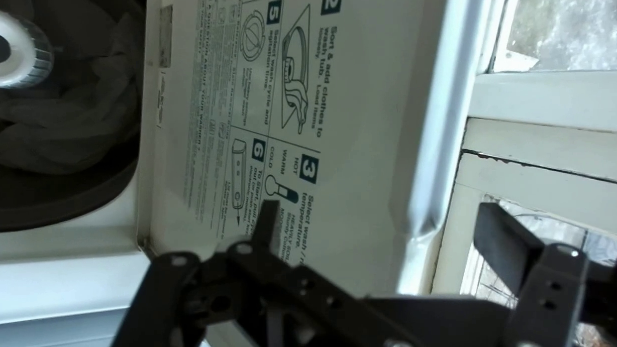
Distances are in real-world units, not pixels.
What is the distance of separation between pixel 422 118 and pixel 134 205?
1.563 ft

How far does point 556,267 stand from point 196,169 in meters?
0.36

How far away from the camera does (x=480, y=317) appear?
89 millimetres

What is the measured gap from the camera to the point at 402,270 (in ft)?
0.61

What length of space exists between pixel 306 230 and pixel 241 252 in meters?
0.14

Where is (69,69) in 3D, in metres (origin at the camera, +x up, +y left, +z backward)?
(0.240, 0.555, -0.846)

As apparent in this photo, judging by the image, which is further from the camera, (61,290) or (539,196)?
(61,290)

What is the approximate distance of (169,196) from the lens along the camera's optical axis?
1.539 ft

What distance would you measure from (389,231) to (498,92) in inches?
12.76

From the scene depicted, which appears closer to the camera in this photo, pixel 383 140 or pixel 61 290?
pixel 383 140

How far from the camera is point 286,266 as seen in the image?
10.0 cm

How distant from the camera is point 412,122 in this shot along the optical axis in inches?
6.70

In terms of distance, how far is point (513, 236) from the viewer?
0.425 ft

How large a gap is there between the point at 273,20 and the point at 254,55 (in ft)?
0.12

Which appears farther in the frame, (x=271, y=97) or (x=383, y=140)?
(x=271, y=97)

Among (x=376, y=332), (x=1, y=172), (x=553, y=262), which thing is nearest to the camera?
(x=376, y=332)

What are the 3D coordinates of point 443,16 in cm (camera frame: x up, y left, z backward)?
(6.6, -5.7, -15.4)

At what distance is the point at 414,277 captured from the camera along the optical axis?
0.19 metres

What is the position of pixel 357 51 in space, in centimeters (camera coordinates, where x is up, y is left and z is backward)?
(7.1, -2.8, -21.2)

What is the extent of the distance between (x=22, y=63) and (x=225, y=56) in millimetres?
314

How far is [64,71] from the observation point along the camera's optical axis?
0.84 meters

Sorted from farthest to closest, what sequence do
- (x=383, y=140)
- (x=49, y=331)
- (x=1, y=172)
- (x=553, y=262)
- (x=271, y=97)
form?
1. (x=1, y=172)
2. (x=49, y=331)
3. (x=271, y=97)
4. (x=383, y=140)
5. (x=553, y=262)

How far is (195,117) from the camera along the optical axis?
0.41m
